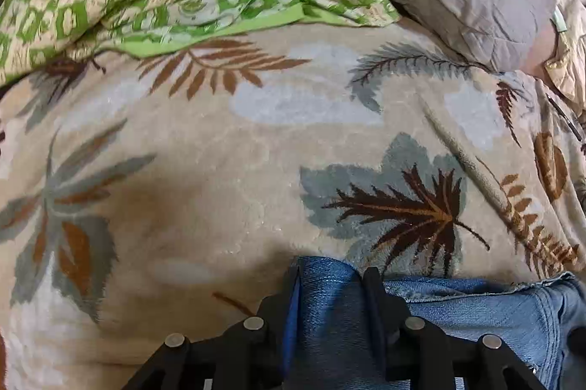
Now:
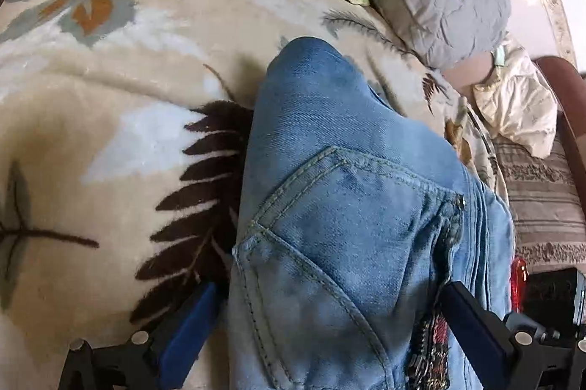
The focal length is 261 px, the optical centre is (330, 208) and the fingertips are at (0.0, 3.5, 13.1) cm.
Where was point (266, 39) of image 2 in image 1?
[279, 188]
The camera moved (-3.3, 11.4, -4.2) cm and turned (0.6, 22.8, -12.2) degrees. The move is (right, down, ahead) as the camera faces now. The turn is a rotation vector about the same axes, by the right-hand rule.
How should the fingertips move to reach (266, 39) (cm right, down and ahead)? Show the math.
In image 1: (279, 188)
Lens distortion: too large to triangulate
Depth by eye ≈ 17.1 cm
Right of the camera ≈ -5.1 cm
Down from the camera ≈ -13.5 cm
From the fingertips = (right, down, depth) − fingertips = (-5.1, -13.5, 17.1) − (0.0, 3.5, 13.1) = (-5.1, -17.0, 4.0) cm
Would closing now pinch that exact spot? no
